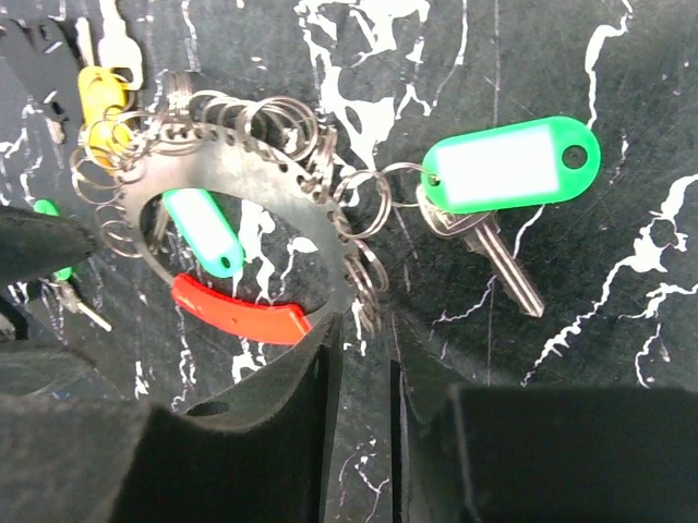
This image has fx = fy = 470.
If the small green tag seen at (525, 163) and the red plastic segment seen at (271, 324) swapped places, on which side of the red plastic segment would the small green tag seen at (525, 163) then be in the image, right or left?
Left.
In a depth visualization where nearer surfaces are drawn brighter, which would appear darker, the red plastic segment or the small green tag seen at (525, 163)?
The red plastic segment.
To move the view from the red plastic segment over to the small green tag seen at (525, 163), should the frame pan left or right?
Right.
